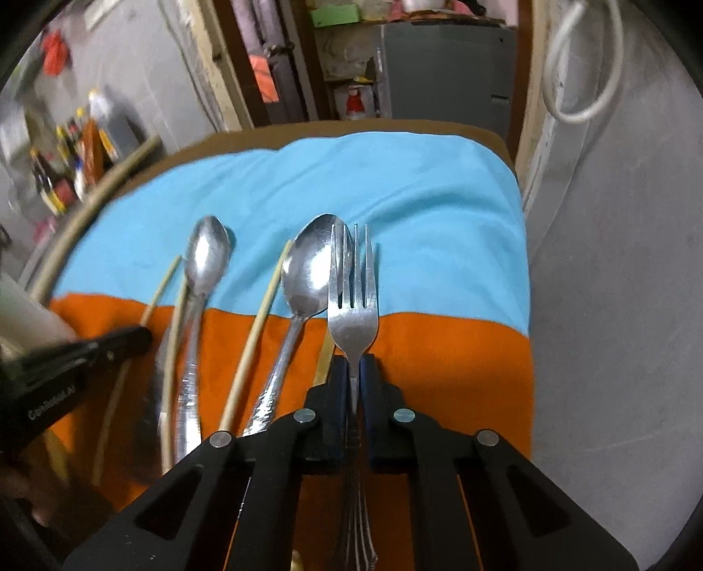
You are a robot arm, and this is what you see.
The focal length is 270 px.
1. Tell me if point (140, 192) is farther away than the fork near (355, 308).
yes
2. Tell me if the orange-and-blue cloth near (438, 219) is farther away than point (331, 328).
yes
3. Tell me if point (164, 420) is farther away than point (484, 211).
no
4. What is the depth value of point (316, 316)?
approximately 143 mm
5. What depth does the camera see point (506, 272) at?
approximately 142 mm
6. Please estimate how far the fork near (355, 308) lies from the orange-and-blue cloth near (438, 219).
approximately 76 mm
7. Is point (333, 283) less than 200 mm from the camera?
yes
